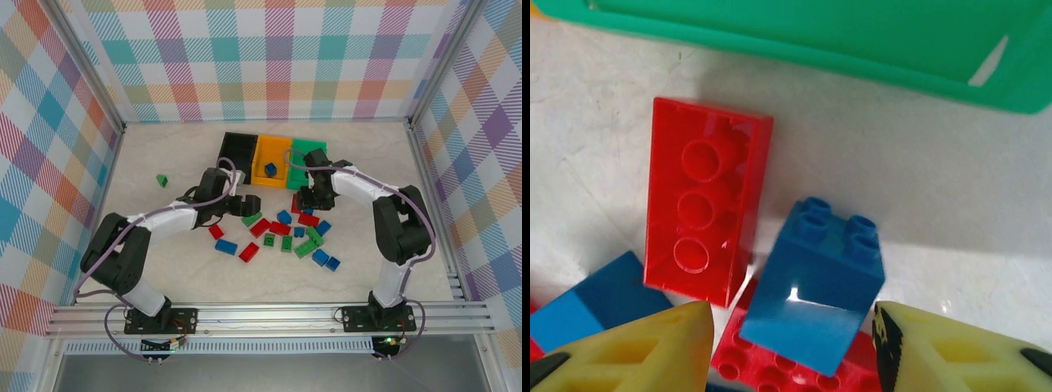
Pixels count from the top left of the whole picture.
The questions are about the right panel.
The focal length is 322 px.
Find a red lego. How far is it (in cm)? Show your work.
Pixel: (705, 208)
Edges: (649, 194), (757, 212)
Apparent size = √((757 - 649)² + (212 - 194)²) = 109 px
Physical size ≈ 3.6 cm
Depth = focal length × physical size / apparent size = 322 × 3.6 / 109 = 10.6 cm
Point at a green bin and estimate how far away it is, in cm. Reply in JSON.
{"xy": [856, 41], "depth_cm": 6.5}
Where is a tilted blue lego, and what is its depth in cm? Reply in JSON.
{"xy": [813, 286], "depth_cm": 9.2}
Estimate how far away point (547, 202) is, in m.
0.138
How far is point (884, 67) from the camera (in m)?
0.068
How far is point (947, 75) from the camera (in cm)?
6.6
